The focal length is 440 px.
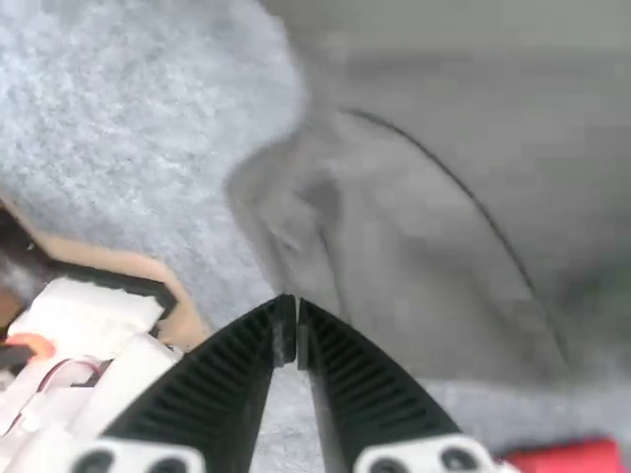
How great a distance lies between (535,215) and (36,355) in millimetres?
239

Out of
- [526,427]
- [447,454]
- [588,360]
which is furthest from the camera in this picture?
[526,427]

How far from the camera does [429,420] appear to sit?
0.280ft

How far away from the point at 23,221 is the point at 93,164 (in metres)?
0.059

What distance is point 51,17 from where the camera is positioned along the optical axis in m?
0.142

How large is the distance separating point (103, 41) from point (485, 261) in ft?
0.498

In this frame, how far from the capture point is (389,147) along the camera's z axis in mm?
146

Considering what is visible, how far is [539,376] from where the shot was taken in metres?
0.196

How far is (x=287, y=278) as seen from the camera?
7.46 inches

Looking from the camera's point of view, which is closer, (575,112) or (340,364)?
(340,364)

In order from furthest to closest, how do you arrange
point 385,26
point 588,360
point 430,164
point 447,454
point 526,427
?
point 526,427 → point 588,360 → point 430,164 → point 385,26 → point 447,454

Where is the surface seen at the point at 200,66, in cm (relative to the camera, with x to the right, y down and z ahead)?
(-4.0, -5.5, 14.3)

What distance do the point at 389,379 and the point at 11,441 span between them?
0.186 m

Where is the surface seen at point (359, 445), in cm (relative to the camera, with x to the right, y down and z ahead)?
(0.6, 3.7, 8.0)

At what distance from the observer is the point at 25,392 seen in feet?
0.699

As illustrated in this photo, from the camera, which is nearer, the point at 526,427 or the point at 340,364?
the point at 340,364

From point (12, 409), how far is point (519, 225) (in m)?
0.235

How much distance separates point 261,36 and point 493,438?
0.214m

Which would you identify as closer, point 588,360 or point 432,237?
point 432,237

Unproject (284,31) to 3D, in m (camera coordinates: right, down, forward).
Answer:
(-0.012, -0.061, 0.131)

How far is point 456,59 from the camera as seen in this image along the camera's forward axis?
0.415ft

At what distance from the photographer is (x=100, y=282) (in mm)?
215

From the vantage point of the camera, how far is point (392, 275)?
0.178 meters
